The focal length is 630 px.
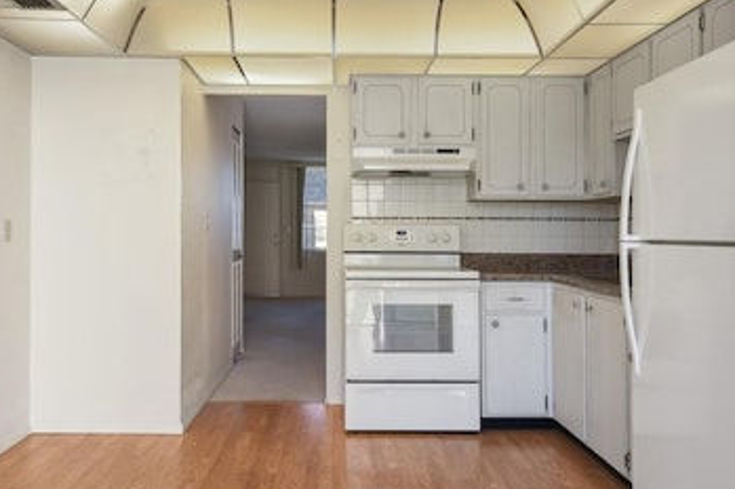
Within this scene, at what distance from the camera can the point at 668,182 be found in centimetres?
218

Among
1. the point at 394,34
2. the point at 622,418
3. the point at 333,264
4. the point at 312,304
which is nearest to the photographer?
the point at 622,418

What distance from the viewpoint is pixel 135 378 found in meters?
3.69

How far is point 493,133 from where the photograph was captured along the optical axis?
165 inches

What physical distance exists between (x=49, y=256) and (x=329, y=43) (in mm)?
2106

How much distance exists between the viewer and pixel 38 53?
353 centimetres

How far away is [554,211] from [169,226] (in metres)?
2.62

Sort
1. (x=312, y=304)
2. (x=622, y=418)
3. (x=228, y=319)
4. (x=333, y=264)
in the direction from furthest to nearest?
(x=312, y=304) → (x=228, y=319) → (x=333, y=264) → (x=622, y=418)

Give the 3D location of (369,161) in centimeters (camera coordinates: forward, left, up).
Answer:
(411, 0, 55)

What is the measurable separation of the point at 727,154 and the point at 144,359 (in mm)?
3136

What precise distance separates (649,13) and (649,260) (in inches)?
55.3

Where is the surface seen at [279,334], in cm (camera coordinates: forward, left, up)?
(724, 104, -103)

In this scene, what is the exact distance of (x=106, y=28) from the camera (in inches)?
126

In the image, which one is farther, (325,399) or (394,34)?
(325,399)

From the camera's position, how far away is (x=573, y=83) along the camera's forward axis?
4.18 metres

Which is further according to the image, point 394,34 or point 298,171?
point 298,171

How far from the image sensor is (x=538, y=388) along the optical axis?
12.9 ft

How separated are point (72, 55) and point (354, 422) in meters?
2.75

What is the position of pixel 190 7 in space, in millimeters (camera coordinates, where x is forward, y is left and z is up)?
(3405, 994, 1327)

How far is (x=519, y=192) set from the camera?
4.20 metres

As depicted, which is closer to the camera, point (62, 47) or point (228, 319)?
point (62, 47)

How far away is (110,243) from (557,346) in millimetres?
2747

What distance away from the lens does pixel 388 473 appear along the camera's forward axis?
10.4ft
